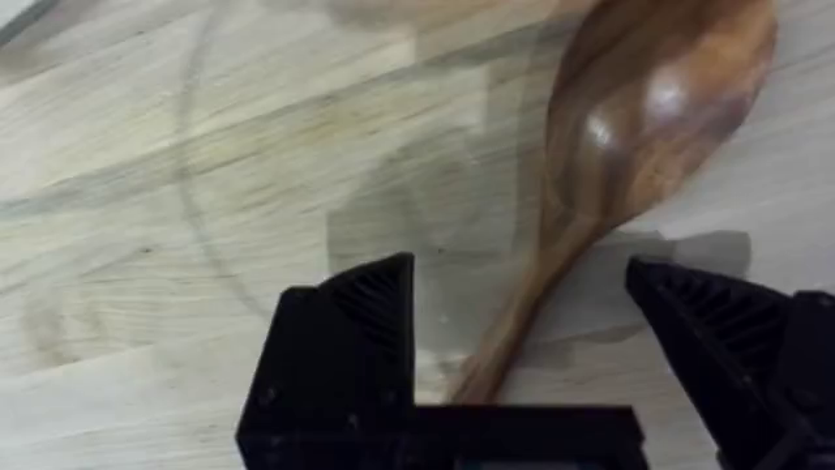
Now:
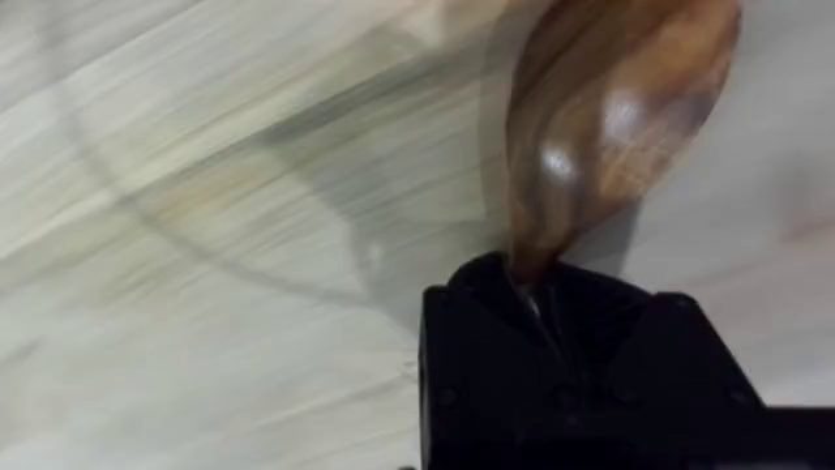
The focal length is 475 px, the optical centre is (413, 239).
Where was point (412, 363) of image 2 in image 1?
hidden
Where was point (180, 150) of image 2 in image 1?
[379, 56]
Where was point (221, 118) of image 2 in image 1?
[427, 30]
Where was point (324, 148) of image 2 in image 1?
[513, 75]
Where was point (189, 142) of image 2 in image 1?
[390, 49]
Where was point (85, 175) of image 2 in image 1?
[286, 65]
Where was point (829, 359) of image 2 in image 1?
out of view
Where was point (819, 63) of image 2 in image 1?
out of view
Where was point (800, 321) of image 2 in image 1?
out of view
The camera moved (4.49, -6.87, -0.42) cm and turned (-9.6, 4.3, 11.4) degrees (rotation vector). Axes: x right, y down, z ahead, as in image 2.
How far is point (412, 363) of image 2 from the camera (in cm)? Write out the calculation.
Same point in image 1: hidden, so can't triangulate
Depth by eye ≈ 24.1 cm
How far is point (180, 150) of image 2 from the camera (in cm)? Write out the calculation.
Same point in image 1: (379, 56)
Lens distortion: small
Corrected for the turn = (379, 56) rotated by (9.6, -4.3, -11.4) degrees = (291, -30)
Parallax in y = -30 − 150 = -180 px
Pixels from centre = -30 − 239 = -269 px
Depth = (focal length × move down − pixels from centre × move ahead) ÷ parallax = (475 × (-6.87) − (-269) × (-0.42)) ÷ (-180) = (-3263.25 − 112.98) ÷ (-180) = -3376.23 ÷ (-180) = 18.8 cm
